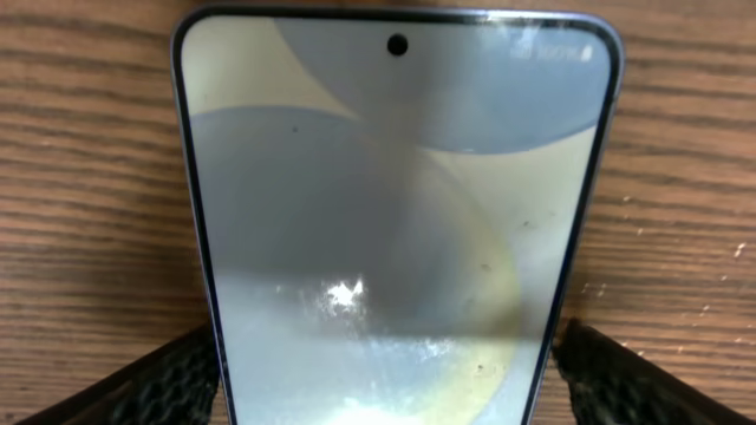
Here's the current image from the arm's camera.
<question>State the distance between the gripper fingertips and the phone seen at column 395, row 130. [cm] A rough figure will do.</question>
<answer>5 cm in a straight line.</answer>
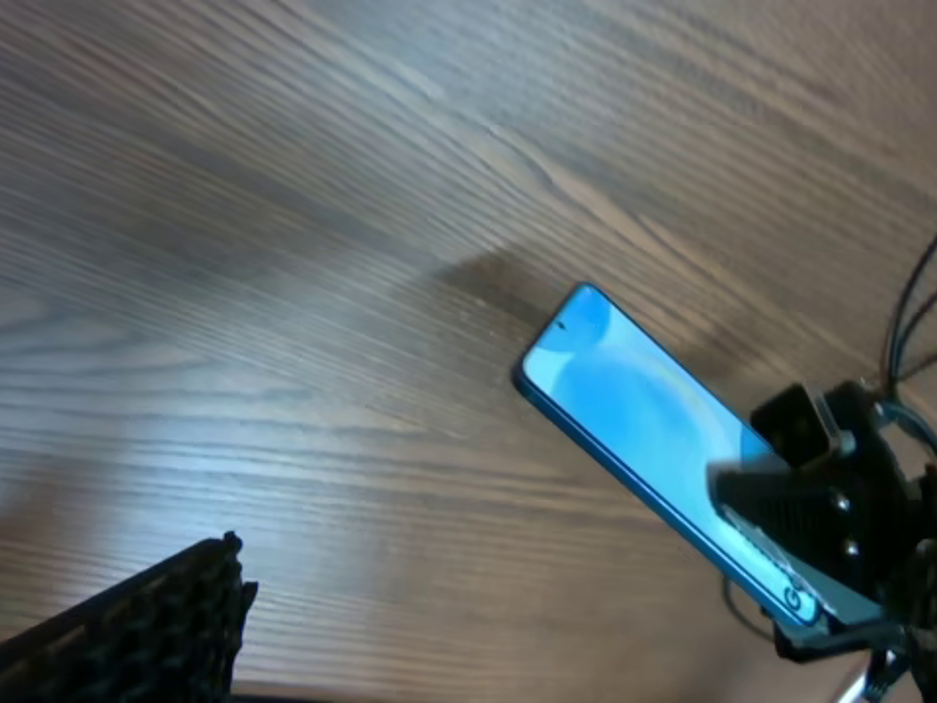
<question>State the distance between the gripper fingertips and the phone seen at column 598, row 373. [cm] A rough figure will do.</question>
<answer>16 cm in a straight line.</answer>
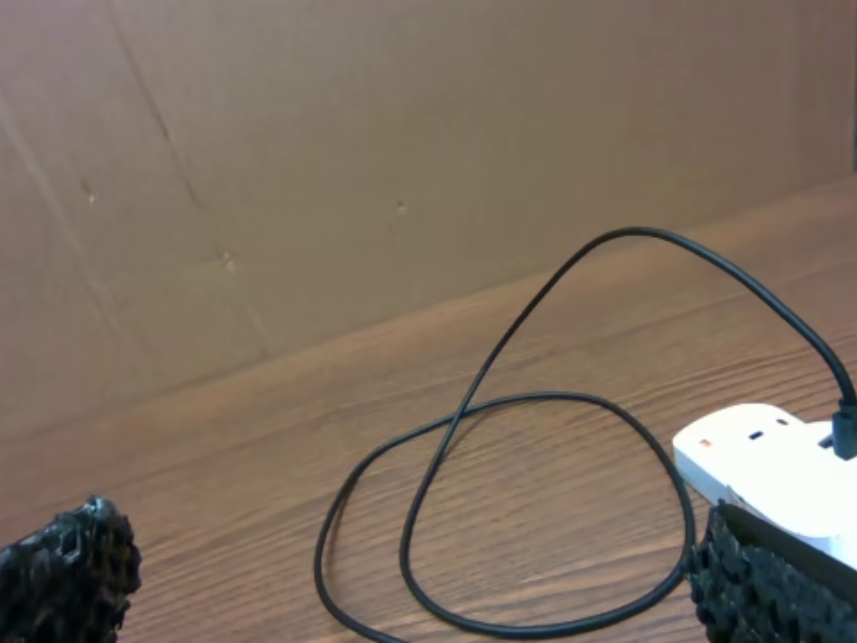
<question>State the distance between the gripper fingertips and the black plug seen at column 854, row 417. [cm] A rough figure will do.</question>
<answer>24 cm in a straight line.</answer>
